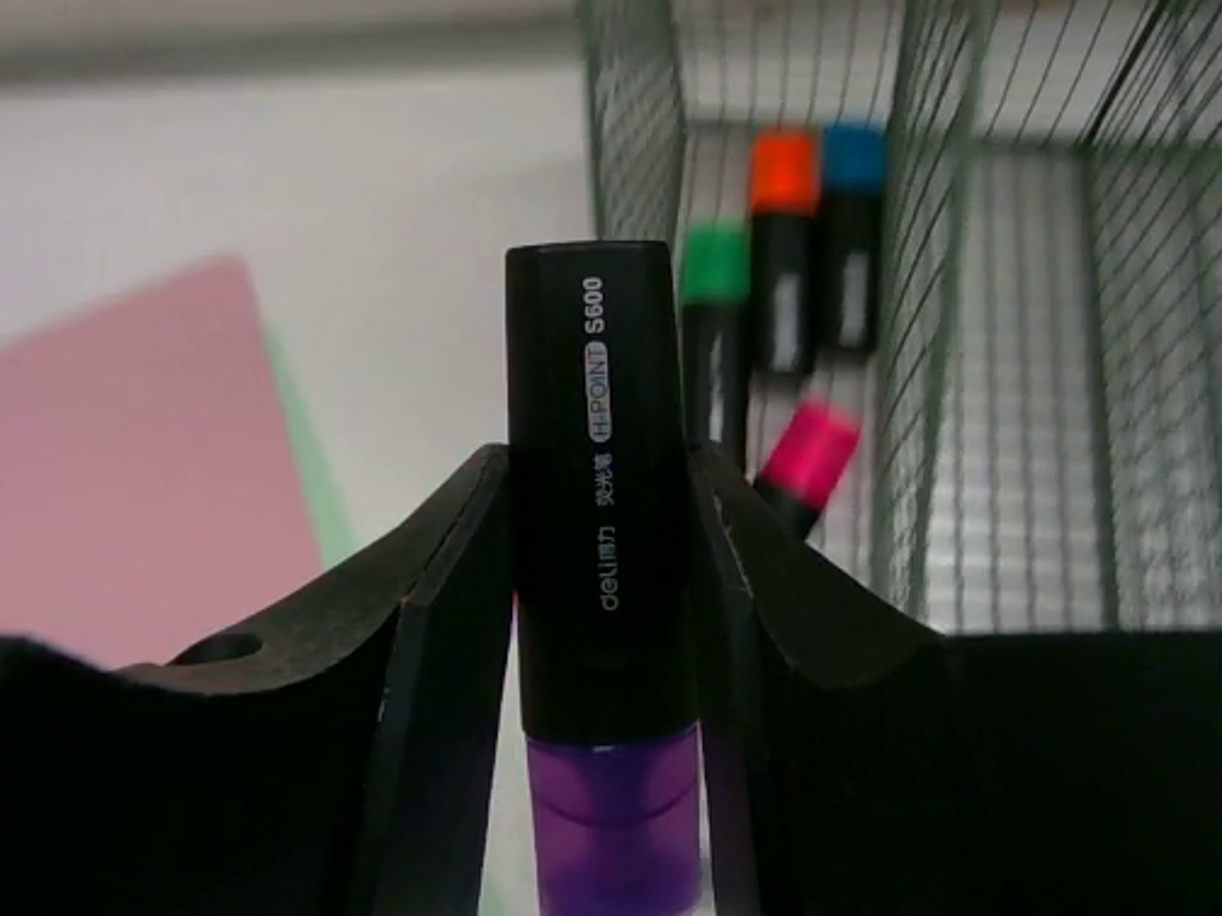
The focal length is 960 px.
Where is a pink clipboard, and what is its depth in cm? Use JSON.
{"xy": [81, 489], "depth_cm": 40.1}
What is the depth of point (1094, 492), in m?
0.35
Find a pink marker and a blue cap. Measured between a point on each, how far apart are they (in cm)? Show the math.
Pink marker: pixel (810, 460), depth ≈ 34.7 cm
Blue cap: pixel (853, 144), depth ≈ 40.0 cm
Difference in the image plane ≈ 12.8 cm
Depth difference = 40.0 - 34.7 = 5.3 cm
Total distance = √(difference in the image plane² + depth difference²) = √(12.8² + 5.3²) = 13.9 cm
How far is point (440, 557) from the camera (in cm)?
9.6
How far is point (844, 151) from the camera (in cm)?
39.8
